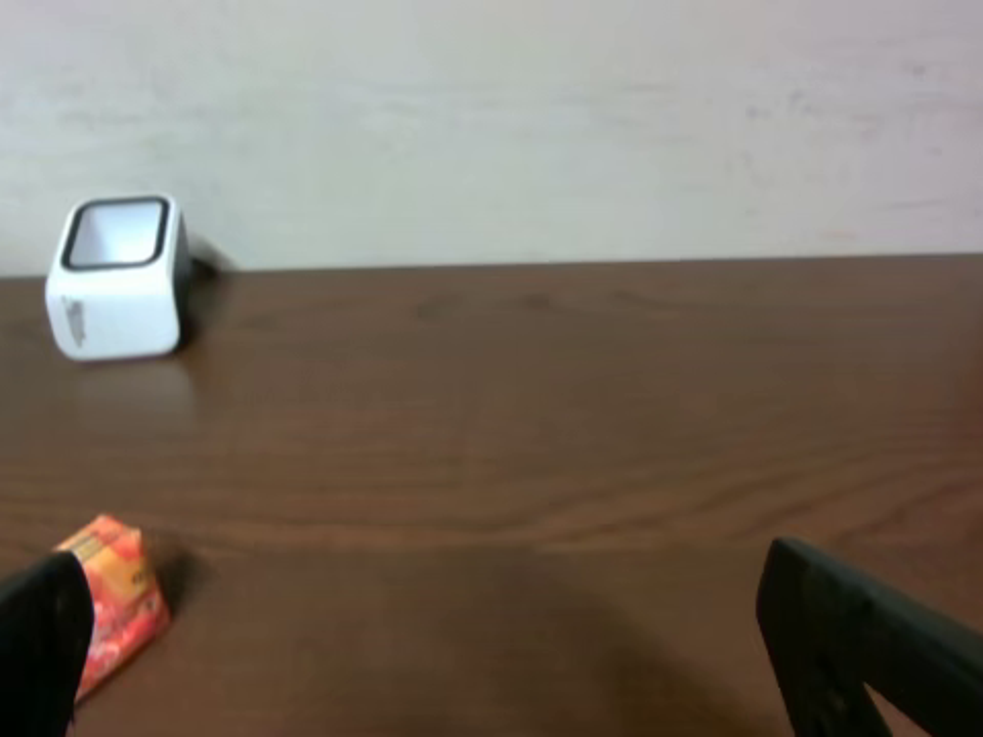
Would the gripper have to move left or right to meet the orange snack pack near (105, 545)? Reply in plain English.
=> Left, judging by the image.
Tool tip moves 6.2 centimetres along its heading. Still short of the orange snack pack near (105, 545) afterwards? Answer yes or no.
=> yes
